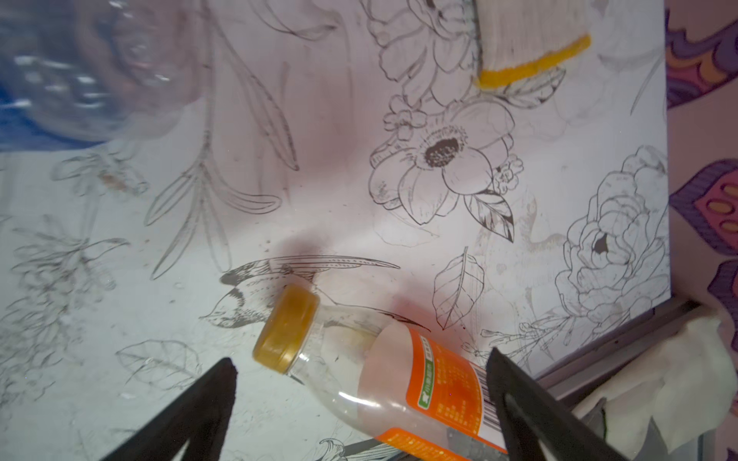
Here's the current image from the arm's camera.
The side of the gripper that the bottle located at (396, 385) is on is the right.
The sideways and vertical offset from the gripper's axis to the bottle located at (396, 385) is 1.7 cm to the right and 4.1 cm down.
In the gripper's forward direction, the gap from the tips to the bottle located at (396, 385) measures 2.3 cm.
